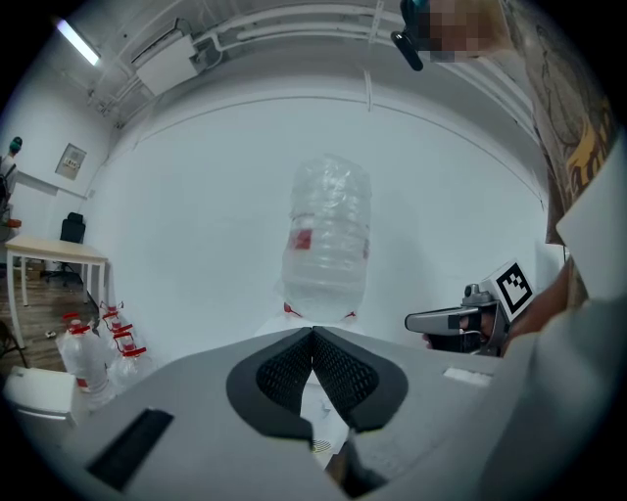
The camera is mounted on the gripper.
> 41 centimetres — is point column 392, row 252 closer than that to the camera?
No.
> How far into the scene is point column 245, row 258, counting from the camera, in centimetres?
64.2 centimetres.
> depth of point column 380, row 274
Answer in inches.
23.6 inches.
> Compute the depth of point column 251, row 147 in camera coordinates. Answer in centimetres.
73.5 centimetres.
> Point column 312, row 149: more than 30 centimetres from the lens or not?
Yes.
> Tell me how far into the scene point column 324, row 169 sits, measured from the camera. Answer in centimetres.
36.7 centimetres.
